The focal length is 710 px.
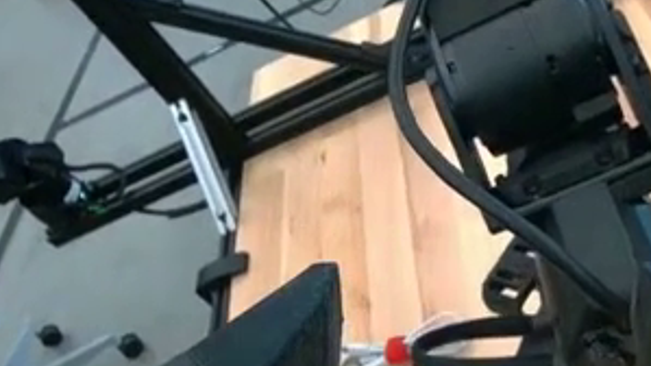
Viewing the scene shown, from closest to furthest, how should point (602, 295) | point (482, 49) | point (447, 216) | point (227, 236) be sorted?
1. point (602, 295)
2. point (482, 49)
3. point (447, 216)
4. point (227, 236)

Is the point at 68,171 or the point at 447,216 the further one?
the point at 68,171

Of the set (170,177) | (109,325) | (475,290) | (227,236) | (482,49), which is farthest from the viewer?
(109,325)

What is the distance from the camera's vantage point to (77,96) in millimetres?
3495

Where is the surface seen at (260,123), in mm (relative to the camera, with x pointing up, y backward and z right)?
(72, -861, -74)

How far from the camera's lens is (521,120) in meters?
0.28

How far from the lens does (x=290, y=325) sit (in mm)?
81

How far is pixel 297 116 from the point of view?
2.725 feet

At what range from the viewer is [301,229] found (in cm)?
71.8

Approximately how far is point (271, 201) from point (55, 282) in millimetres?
2027

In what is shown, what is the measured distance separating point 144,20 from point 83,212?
30.2cm

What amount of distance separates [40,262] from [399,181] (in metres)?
2.33

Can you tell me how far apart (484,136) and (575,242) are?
0.195 ft

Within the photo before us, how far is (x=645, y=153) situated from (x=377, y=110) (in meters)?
0.52

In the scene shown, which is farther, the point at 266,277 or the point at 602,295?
the point at 266,277

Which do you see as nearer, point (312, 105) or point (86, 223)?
point (312, 105)

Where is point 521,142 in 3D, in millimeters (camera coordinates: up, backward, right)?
(17, -287, 82)

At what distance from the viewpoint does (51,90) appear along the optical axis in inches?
143.75

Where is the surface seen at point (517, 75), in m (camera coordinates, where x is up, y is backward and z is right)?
(0.043, -0.272, 0.077)

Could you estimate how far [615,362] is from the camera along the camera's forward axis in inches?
9.80

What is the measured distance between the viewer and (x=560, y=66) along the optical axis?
268 millimetres

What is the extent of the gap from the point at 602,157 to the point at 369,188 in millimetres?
440

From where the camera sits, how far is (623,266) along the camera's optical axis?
24.1cm
